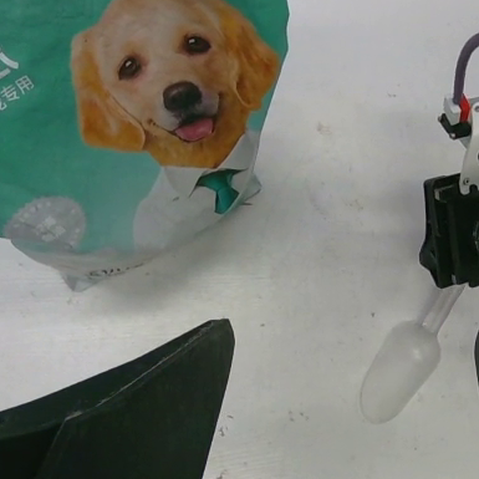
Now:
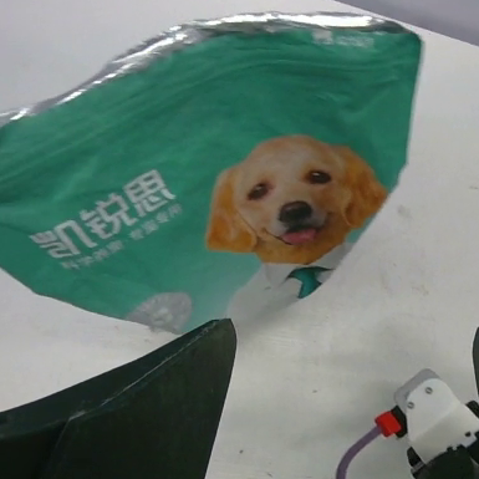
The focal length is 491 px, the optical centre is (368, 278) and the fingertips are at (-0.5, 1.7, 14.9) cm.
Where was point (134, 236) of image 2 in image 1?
out of view
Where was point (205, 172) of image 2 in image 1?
[51, 34]
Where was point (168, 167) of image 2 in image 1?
out of view
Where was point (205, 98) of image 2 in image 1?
out of view
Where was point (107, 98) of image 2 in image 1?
out of view
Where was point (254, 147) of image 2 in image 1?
[107, 4]
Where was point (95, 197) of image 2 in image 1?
out of view
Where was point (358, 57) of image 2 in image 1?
out of view
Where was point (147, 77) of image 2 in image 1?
out of view
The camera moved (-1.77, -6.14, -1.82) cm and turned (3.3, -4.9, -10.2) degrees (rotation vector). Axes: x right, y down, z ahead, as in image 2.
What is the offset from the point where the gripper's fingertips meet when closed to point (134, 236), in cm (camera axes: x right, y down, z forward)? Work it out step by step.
In image 1: out of view, so can't triangulate
Depth by eye ≈ 23.9 cm
Right of the camera = (x - centre x) × depth / focal length = (134 - 368) × 23.9 / 491 = -11.4 cm
Down from the camera = (y - centre y) × depth / focal length = (236 - 278) × 23.9 / 491 = -2.0 cm
Offset = (right, down, depth) - fingertips = (-11.4, -2.0, 23.9) - (-0.5, 1.7, 14.9) = (-10.9, -3.7, 9.0) cm
Between the fingers? no
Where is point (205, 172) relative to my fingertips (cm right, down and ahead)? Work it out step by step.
In image 1: (51, 34)
Lens distortion: small
Without the rotation = (51, 34) rotated by (-3.3, 4.9, 10.2) degrees = (156, 34)
Parallax in y = 34 - 172 = -138 px
Pixels from centre = 34 - 278 = -244 px
Depth = (focal length × move down - pixels from centre × move ahead) / parallax = (491 × (-6.14) - (-244) × (-1.82)) / (-138) = (-3014.74 - 444.08) / (-138) = -3458.82 / (-138) = 25.1 cm
Right of the camera = (x - centre x) × depth / focal length = (205 - 368) × 25.1 / 491 = -8.3 cm
Down from the camera = (y - centre y) × depth / focal length = (172 - 278) × 25.1 / 491 = -5.4 cm
Offset = (right, down, depth) - fingertips = (-8.3, -5.4, 25.1) - (-0.5, 1.7, 14.9) = (-7.8, -7.1, 10.2) cm
Between the fingers? no
